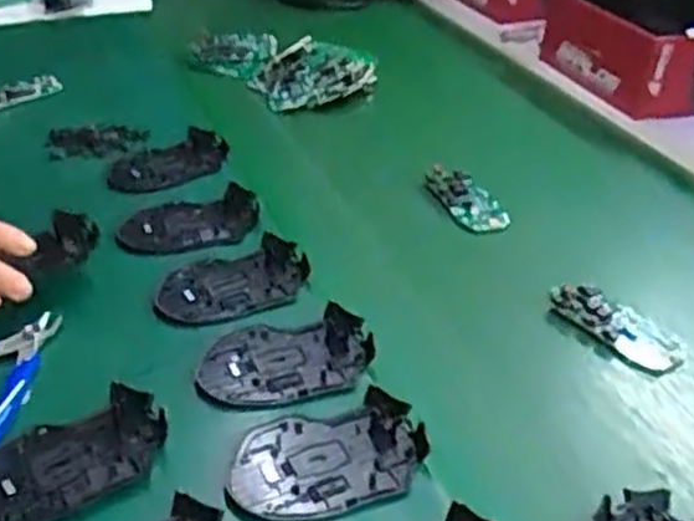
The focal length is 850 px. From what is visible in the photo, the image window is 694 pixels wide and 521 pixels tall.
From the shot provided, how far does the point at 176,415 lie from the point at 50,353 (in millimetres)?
122

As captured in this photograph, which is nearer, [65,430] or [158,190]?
[65,430]

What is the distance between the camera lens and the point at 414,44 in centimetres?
110.4

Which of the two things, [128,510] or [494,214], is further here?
[494,214]

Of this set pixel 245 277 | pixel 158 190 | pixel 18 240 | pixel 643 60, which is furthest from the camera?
pixel 643 60

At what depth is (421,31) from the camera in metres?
1.112

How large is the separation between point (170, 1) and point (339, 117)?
1.297 ft

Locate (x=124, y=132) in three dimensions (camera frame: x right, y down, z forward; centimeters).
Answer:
(-21.6, -12.4, 80.5)

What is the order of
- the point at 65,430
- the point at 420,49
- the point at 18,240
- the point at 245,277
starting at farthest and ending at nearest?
the point at 420,49
the point at 245,277
the point at 18,240
the point at 65,430

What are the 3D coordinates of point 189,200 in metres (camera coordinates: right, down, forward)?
(-0.140, -0.053, 0.746)

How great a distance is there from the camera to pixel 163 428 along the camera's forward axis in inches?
19.39

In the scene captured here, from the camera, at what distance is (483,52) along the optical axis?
1.101 metres

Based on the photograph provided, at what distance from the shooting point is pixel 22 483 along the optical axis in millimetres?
466

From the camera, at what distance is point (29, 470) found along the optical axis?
1.552 ft

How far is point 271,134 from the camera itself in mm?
851

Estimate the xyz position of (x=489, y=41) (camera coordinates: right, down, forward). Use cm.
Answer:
(18.1, -28.1, 110.3)

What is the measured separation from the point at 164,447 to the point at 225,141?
38.0 centimetres

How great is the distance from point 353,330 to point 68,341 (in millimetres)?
196

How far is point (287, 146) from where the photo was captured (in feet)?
2.763

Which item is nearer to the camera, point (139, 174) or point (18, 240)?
point (18, 240)

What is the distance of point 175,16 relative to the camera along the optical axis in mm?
1138

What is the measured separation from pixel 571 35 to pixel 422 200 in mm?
404

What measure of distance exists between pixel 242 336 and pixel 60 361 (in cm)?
12.4
